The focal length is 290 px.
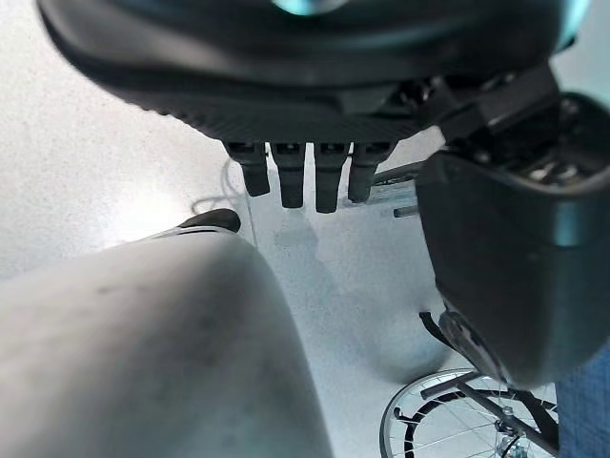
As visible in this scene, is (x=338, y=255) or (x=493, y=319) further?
(x=338, y=255)

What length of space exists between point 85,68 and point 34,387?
0.104 metres

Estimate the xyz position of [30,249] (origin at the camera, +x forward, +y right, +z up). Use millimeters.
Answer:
(515, -514, -22)

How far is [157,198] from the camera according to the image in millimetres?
537

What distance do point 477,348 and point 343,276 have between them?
1.817ft

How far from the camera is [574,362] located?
0.058m

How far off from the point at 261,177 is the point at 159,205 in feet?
1.526

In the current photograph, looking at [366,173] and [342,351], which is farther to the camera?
[342,351]

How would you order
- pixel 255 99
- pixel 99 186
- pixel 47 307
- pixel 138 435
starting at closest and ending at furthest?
pixel 255 99
pixel 138 435
pixel 47 307
pixel 99 186

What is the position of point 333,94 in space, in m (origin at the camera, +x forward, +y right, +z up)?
(0.050, 0.003, 0.025)

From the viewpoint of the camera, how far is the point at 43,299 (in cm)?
13.7

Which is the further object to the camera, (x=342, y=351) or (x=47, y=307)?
(x=342, y=351)

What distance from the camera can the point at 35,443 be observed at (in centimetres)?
7.8

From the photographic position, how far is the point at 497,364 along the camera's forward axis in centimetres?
6.7

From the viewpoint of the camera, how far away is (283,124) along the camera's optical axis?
0.066 m

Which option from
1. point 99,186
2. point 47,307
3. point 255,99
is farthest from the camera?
point 99,186

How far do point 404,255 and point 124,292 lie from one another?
22.48 inches

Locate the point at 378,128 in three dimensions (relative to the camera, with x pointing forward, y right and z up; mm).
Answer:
(67, 14, 26)

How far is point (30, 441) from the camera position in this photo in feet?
0.257

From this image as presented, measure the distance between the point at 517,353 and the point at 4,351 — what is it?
167 millimetres

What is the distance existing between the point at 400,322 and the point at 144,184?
1.954ft

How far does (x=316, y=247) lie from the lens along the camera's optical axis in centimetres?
60.4

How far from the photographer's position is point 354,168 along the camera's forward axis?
0.499ft
